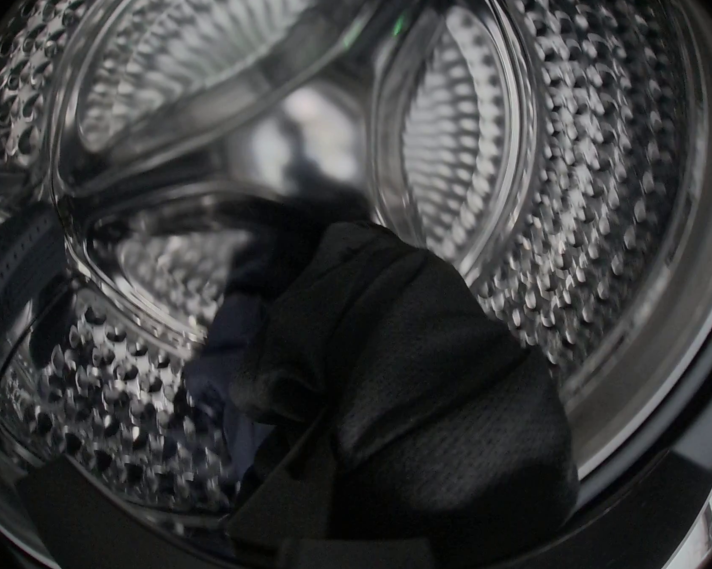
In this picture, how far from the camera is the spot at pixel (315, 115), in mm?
Depth: 121 millimetres.
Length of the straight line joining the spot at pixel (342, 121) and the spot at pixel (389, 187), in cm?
~6.1 centimetres
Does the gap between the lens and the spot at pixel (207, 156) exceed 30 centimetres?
no
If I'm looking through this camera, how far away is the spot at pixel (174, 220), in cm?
I'd say 14.5 centimetres.
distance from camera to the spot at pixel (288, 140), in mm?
129 millimetres from the camera.
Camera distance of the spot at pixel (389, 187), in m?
Looks like 0.164 metres.
